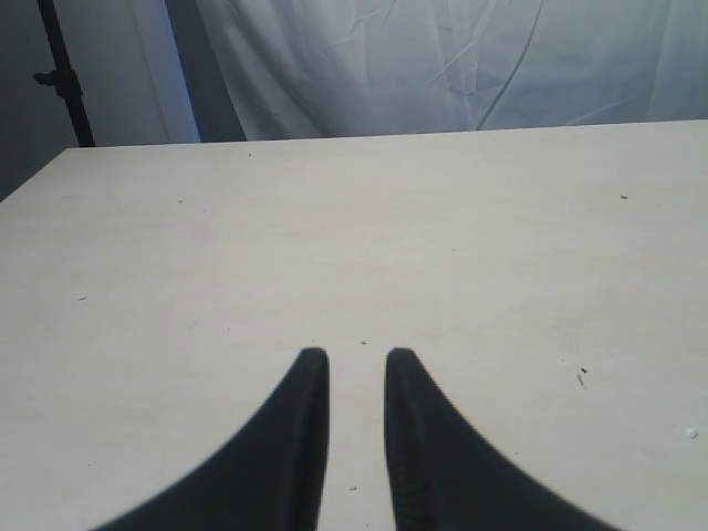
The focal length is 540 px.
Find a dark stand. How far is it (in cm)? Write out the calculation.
Position in the image: (60, 79)
Endpoints: (38, 82), (74, 70)
Size in pixels = sqrt((74 - 38)**2 + (82 - 70)**2) = 38 px
True size ~ 4.7 cm
Depth = focal length * true size / size in pixels = 540 * 4.7 / 38 = 66.8 cm
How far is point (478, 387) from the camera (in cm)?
31.8
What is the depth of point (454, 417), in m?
0.09
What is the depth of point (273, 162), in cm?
60.2
